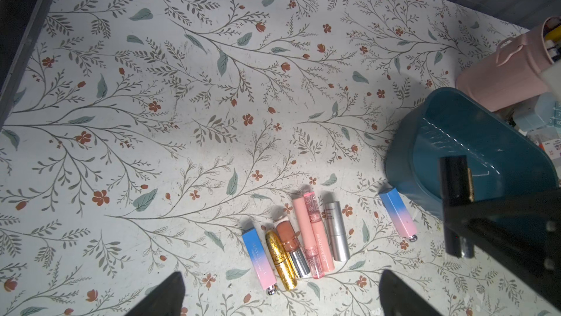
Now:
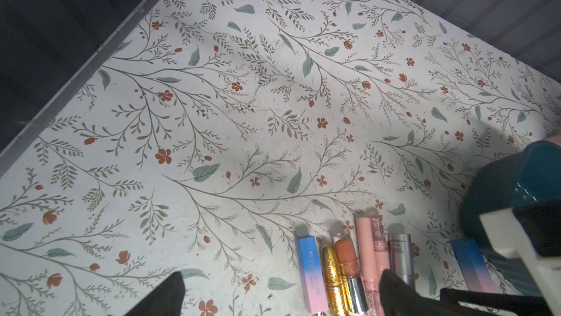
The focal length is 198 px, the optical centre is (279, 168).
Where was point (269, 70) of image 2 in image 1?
[183, 79]
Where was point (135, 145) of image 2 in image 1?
[69, 195]
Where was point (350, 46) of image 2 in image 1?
[263, 28]
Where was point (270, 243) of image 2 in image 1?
[221, 243]
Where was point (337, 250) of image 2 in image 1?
[278, 233]
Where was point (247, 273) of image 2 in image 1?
[206, 274]
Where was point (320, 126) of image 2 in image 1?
[246, 123]
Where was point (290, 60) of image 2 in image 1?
[203, 62]
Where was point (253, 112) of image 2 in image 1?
[177, 129]
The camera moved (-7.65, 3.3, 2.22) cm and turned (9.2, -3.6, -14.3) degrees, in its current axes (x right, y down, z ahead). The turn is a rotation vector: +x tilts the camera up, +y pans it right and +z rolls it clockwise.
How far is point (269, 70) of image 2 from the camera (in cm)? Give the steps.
Same point in image 1: (183, 79)
Lens distortion: small, but non-square pixels can throw off triangulation
Estimated depth ≈ 28.9 cm
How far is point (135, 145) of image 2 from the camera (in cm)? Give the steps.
Same point in image 1: (69, 195)
Lens distortion: small
Without the rotation = (69, 195) rotated by (-9.2, 3.6, 14.3) degrees = (87, 176)
Disparity in x = 87 − 135 = -48 px
Pixels from centre = 87 − 279 = -192 px
Depth = (focal length × move right − pixels from centre × move ahead) / disparity = (198 × (-7.65) − (-192) × 2.22) / (-48) = (-1514.7 − (-426.24)) / (-48) = -1088.46 / (-48) = 22.7 cm
